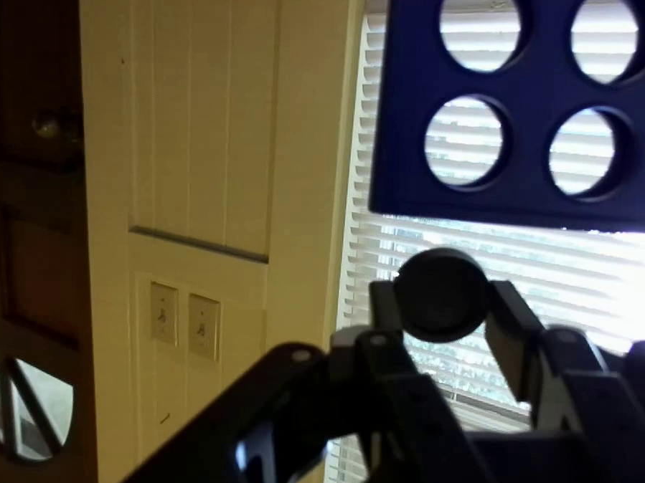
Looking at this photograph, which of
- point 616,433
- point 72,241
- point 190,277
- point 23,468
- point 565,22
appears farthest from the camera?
point 23,468

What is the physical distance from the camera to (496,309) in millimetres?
156

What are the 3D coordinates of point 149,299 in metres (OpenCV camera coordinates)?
(-0.307, 0.103, 0.956)

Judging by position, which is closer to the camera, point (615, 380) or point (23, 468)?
point (615, 380)

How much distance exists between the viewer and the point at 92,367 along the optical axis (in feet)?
3.610

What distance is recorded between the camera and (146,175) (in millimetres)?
905

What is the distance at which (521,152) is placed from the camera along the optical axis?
14.1cm

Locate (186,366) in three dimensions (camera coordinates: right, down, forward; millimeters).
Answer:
(-239, 221, 941)

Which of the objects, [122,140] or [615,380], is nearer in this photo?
[615,380]

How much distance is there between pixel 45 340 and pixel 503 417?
38.53 inches

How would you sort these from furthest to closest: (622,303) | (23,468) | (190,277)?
(23,468)
(190,277)
(622,303)

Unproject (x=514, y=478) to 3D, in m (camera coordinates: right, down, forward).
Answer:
(0.031, 0.038, 0.084)

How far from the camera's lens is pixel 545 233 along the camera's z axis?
0.596m

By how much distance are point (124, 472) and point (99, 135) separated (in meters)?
0.676

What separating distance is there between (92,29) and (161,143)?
23.1 centimetres

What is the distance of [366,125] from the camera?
2.243ft

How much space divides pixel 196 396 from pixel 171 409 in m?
0.078

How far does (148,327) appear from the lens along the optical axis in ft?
3.193

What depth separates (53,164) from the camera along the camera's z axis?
107.4 centimetres

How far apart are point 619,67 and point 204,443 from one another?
1.877 ft

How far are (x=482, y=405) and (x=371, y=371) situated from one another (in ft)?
2.087

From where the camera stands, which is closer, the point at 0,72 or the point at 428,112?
the point at 428,112

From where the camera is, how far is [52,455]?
1278mm
